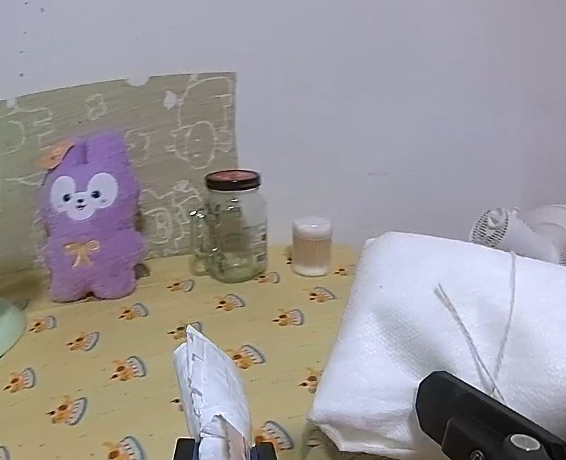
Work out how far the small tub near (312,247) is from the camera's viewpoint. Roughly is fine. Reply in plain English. Roughly 24 in from the viewpoint.
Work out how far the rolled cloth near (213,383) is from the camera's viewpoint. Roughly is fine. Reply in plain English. Roughly 5 in from the viewpoint.
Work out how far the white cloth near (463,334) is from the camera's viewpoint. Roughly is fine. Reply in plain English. Roughly 5 in from the viewpoint.
